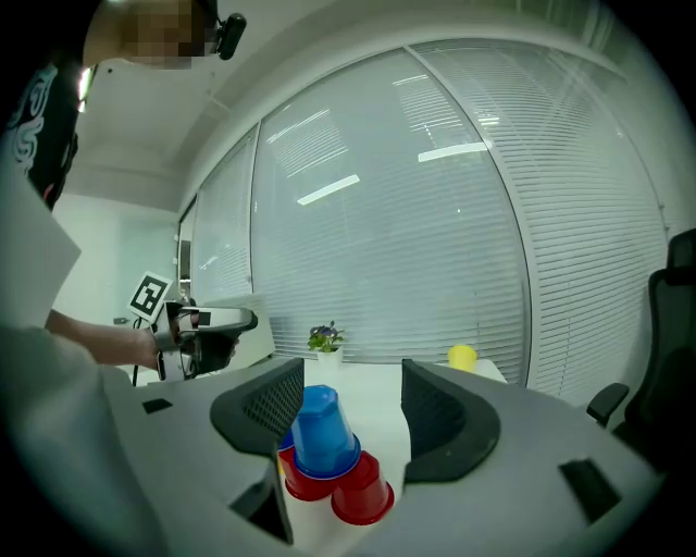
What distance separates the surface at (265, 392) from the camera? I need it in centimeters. Approximately 6.6 centimeters.
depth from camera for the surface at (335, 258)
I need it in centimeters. Approximately 58.1 centimeters.
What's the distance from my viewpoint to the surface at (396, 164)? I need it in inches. Approximately 19.1 inches.
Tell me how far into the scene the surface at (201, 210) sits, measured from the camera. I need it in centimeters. Approximately 119.9 centimeters.
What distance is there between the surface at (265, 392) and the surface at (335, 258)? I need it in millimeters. Approximately 530 millimeters.
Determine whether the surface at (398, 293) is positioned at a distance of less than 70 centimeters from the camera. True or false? True.
